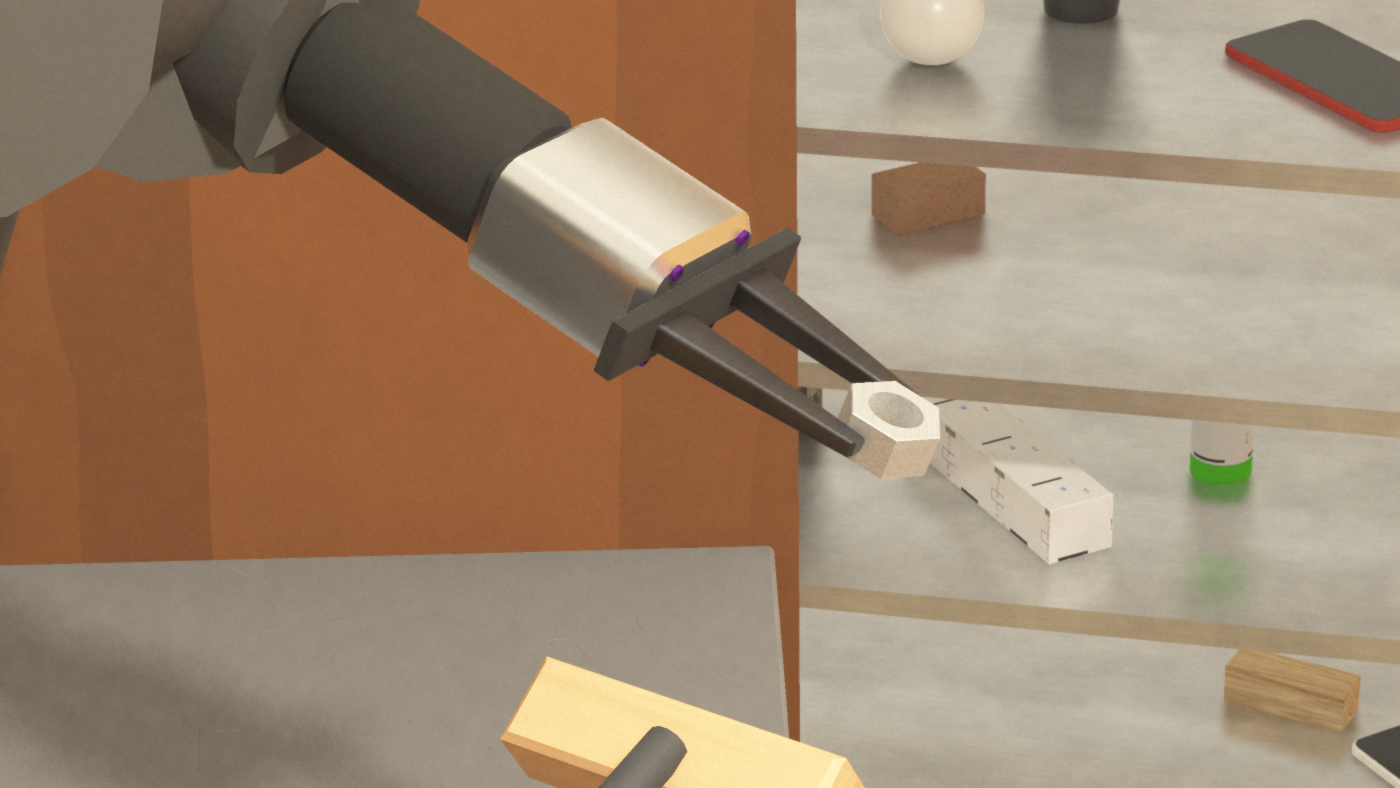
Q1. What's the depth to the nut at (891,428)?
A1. 122 centimeters

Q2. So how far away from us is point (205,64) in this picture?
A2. 128 centimeters

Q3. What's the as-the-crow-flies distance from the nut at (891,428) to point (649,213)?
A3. 9 centimeters

